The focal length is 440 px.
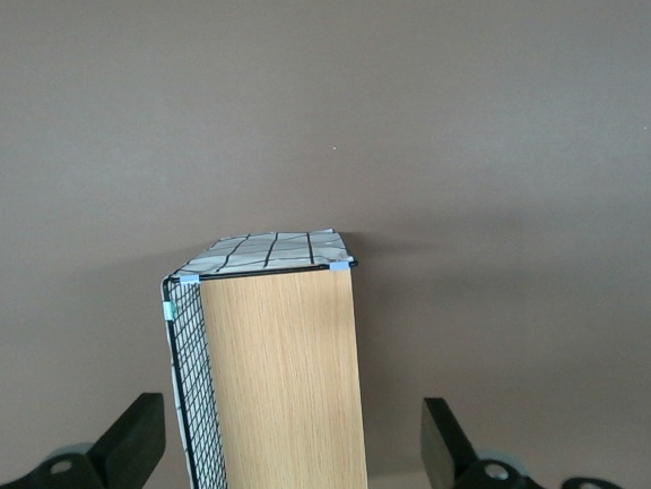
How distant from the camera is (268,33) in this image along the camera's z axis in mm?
540

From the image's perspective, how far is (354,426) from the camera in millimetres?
419

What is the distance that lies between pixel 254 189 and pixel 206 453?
1.029 ft

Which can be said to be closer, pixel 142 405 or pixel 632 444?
pixel 142 405

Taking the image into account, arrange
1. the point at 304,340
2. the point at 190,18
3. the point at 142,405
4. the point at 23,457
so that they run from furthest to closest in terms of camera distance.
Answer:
the point at 23,457 → the point at 190,18 → the point at 304,340 → the point at 142,405

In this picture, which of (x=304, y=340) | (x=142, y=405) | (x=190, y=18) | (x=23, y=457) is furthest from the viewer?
(x=23, y=457)

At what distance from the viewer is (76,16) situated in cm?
53.1

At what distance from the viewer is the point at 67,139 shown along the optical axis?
0.545 meters

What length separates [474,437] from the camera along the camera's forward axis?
0.644 metres

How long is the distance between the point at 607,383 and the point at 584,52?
449 millimetres

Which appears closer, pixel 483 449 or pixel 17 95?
pixel 17 95

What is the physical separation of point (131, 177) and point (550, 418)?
2.178ft

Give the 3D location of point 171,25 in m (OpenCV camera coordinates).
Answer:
(-0.188, -0.265, 0.535)

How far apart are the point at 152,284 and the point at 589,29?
646 millimetres

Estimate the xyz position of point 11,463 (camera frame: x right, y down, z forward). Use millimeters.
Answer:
(-441, 308, 600)

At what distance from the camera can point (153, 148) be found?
55.0 centimetres

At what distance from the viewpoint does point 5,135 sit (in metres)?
0.543

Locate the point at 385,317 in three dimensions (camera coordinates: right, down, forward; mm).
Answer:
(82, 99, 593)

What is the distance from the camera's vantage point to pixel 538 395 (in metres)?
0.616

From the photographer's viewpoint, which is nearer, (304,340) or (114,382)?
(304,340)

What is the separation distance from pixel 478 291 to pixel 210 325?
36.8 cm

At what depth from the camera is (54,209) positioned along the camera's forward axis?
1.819ft

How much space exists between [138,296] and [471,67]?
0.519 meters
